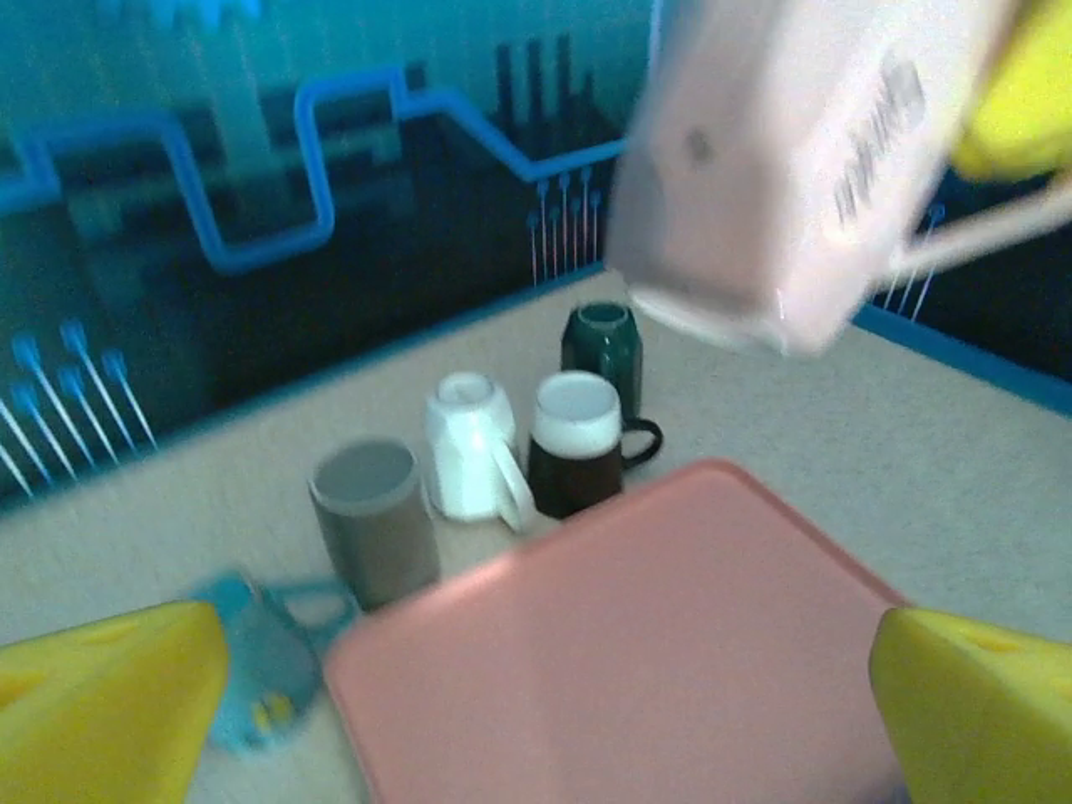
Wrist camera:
Suppose the light blue mug seen at (273, 670) leans over sideways onto the white mug seen at (474, 484). Which side of the light blue mug seen at (273, 670) should be propped, left or right, camera's view? right
A pointer held at the white mug seen at (474, 484) should indicate the light blue mug seen at (273, 670). Which way in the image does it aim horizontally, left or right? left
